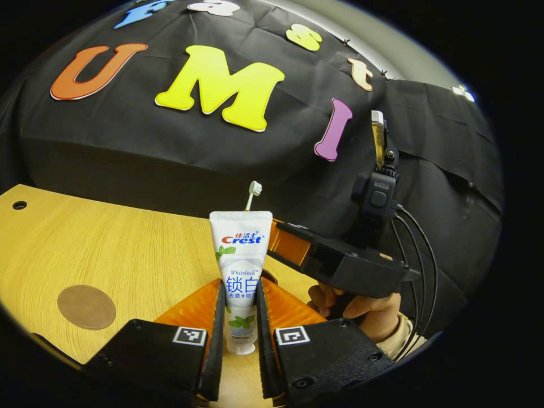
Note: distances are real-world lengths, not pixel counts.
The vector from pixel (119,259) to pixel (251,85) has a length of 0.609 meters.
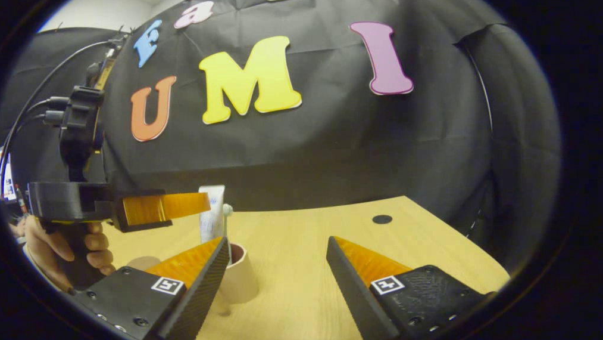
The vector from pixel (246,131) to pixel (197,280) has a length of 0.546 meters.
